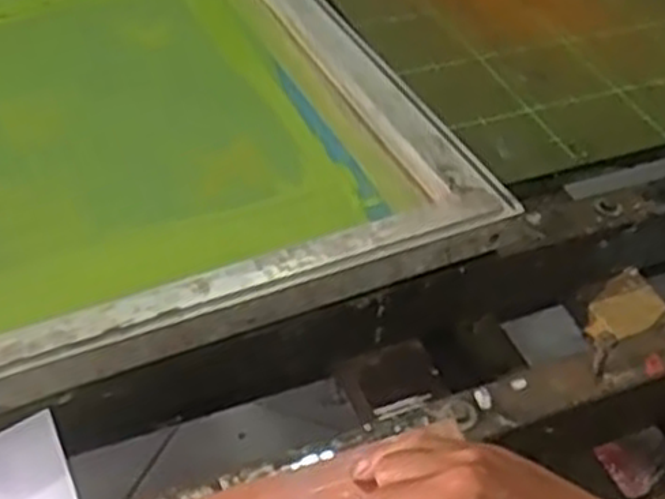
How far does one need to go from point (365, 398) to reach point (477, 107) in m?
0.35

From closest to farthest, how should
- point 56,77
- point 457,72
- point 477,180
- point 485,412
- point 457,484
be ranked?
point 457,484
point 485,412
point 477,180
point 56,77
point 457,72

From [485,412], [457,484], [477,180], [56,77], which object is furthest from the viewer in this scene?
[56,77]

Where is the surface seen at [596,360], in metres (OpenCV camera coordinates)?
(0.166, 0.070, 0.577)

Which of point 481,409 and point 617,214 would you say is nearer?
point 481,409

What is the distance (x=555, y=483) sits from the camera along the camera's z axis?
1.433ft

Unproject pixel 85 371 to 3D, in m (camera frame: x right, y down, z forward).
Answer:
(-0.138, 0.069, 0.553)

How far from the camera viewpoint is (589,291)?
2.346 ft

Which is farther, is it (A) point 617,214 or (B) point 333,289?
(A) point 617,214

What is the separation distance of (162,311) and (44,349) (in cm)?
6.7

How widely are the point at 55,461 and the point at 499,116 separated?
0.49 meters

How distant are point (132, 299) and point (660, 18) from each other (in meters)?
0.68

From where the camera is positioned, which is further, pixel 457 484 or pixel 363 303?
pixel 363 303

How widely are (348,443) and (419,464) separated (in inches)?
4.19

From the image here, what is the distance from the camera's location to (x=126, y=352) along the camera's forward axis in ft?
1.82

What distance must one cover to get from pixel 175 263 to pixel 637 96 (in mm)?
487

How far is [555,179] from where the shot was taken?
809 mm

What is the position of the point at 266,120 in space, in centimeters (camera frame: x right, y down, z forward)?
(-5.1, -10.3, 77.1)

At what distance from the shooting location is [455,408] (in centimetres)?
55.8

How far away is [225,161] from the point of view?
735mm

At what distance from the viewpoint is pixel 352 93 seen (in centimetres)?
76.1

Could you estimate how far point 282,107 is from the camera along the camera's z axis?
30.96 inches

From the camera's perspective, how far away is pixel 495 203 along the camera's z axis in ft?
2.05
